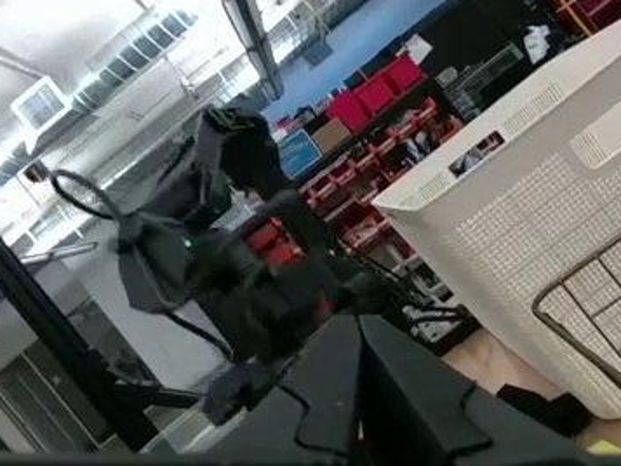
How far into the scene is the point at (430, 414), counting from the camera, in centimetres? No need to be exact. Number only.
7
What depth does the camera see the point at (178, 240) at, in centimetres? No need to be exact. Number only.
41
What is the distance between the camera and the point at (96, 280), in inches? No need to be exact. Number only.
205
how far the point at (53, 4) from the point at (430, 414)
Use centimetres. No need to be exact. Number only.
417
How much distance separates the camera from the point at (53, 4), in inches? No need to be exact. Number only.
141
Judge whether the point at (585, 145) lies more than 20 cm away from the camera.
yes
